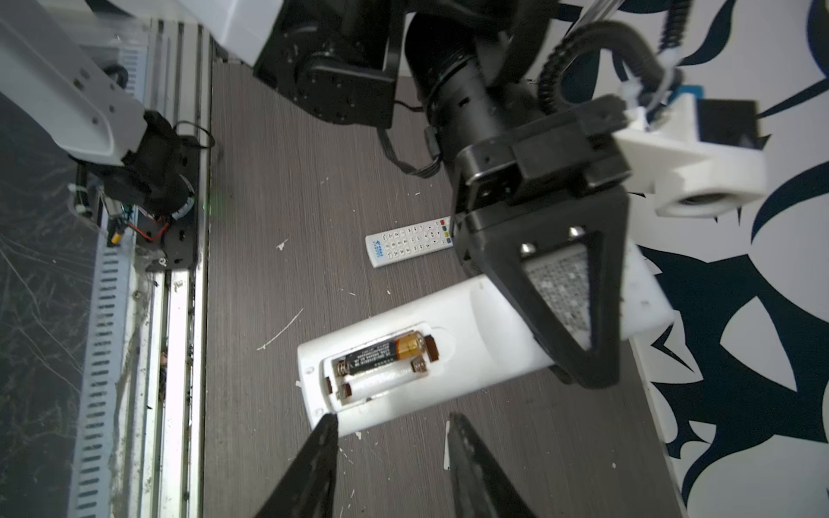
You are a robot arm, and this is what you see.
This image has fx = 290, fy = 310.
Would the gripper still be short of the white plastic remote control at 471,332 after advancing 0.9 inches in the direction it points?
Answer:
yes
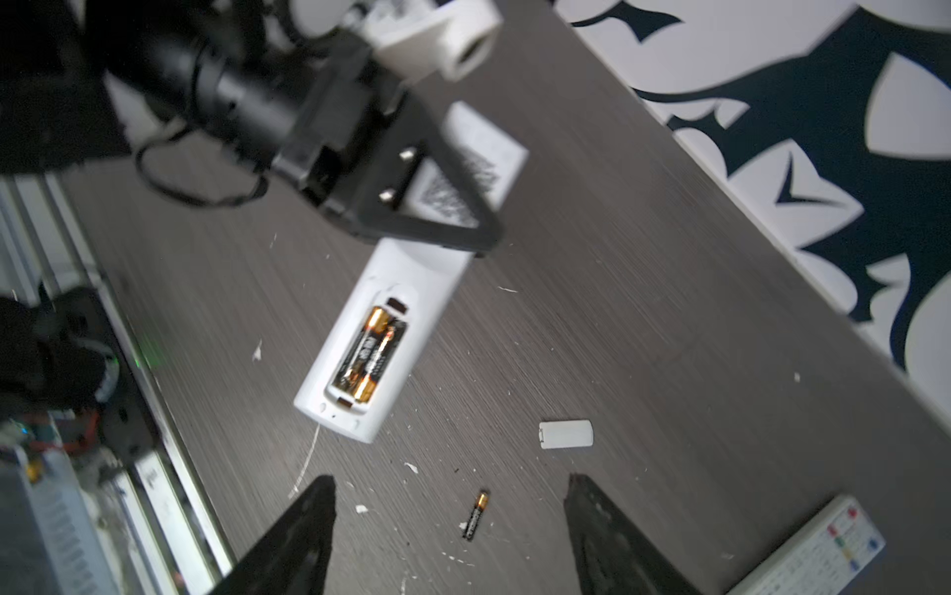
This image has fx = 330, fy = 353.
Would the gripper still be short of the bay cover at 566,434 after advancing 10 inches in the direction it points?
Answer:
no
